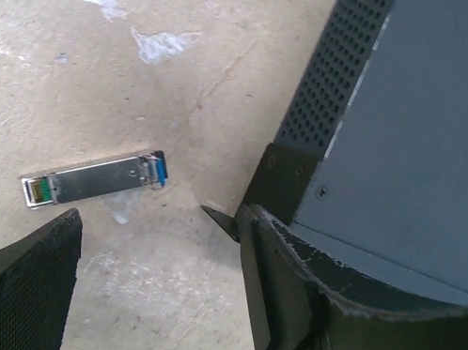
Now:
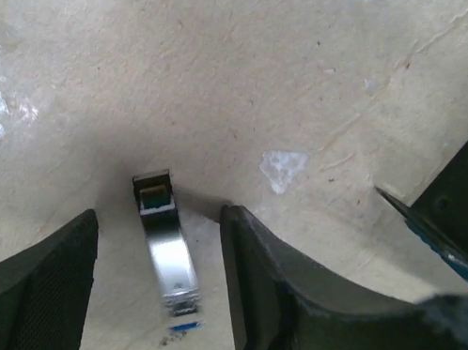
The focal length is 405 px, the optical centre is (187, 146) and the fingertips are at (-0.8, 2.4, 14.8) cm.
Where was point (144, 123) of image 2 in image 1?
out of view
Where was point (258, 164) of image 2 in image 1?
[100, 201]
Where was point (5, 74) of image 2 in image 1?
out of view
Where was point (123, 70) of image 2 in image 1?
out of view
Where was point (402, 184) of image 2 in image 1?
[221, 199]
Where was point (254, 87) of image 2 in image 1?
[83, 139]
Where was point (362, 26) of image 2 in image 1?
[157, 82]
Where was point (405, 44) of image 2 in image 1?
[193, 91]
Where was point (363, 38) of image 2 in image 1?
[160, 91]
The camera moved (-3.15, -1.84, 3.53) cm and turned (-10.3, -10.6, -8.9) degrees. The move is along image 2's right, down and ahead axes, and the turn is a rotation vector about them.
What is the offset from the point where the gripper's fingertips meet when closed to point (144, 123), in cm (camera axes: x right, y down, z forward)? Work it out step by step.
Match in image 1: out of view, so can't triangulate
Depth ≈ 13.9 cm
Right of the camera = (x − centre x) × depth / focal length = (144 − 187) × 13.9 / 405 = -1.5 cm
Down from the camera = (y − centre y) × depth / focal length = (123 − 146) × 13.9 / 405 = -0.8 cm
From the fingertips = (right, down, depth) − fingertips = (-1.5, -0.8, 13.9) − (-0.8, 2.4, 14.8) = (-0.7, -3.2, -0.9) cm
Between the fingers? no
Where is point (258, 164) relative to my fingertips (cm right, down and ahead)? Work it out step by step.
Match in image 1: (100, 201)
Lens distortion: small
Corrected for the turn = (100, 201) rotated by (10.3, 10.6, 8.9) degrees = (175, 120)
Disparity in x = 175 − 258 = -83 px
Pixels from centre = 175 − 187 = -12 px
Depth = (focal length × move right − pixels from centre × move ahead) / disparity = (405 × (-3.15) − (-12) × 3.53) / (-83) = (-1275.75 − (-42.36)) / (-83) = -1233.39 / (-83) = 14.9 cm
Right of the camera = (x − centre x) × depth / focal length = (258 − 187) × 14.9 / 405 = 2.6 cm
Down from the camera = (y − centre y) × depth / focal length = (164 − 146) × 14.9 / 405 = 0.7 cm
From the fingertips = (right, down, depth) − fingertips = (2.6, 0.7, 14.9) − (-0.8, 2.4, 14.8) = (3.4, -1.7, 0.1) cm
Between the fingers? maybe
